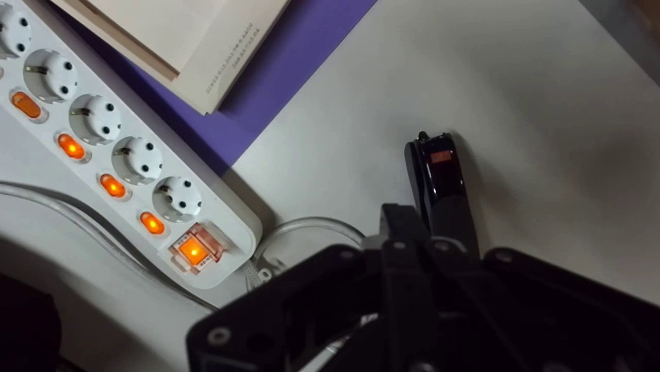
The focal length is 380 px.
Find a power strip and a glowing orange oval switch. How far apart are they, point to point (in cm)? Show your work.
Power strip: pixel (188, 223), depth ≈ 30.8 cm
Glowing orange oval switch: pixel (154, 226), depth ≈ 31.0 cm
Gap in the image plane ≈ 2.8 cm
Depth gap = 31.0 - 30.8 = 0.2 cm
Straight-line distance = √(gap in the image plane² + depth gap²) = √(2.8² + 0.2²) = 2.8 cm
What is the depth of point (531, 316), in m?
0.09
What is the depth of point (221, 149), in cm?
33.5
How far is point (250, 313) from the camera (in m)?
0.09
